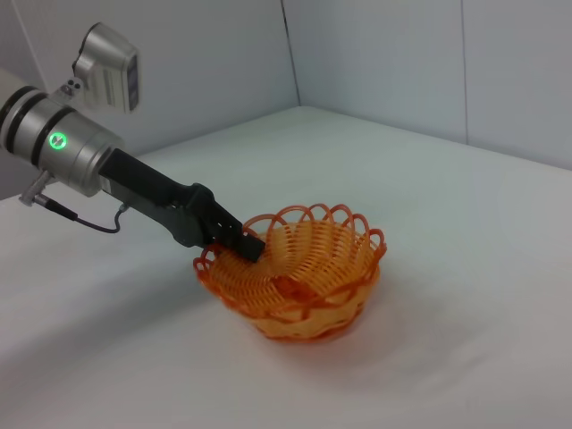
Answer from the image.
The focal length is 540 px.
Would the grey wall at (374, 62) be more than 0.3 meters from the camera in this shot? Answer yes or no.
Yes.

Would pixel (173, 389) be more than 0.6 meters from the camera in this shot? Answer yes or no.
No.

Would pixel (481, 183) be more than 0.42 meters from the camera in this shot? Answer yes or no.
Yes.

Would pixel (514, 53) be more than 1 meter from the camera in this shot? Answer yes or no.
No.

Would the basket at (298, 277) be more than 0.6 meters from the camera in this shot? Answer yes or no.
No.

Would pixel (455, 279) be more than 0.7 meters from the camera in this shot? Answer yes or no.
No.

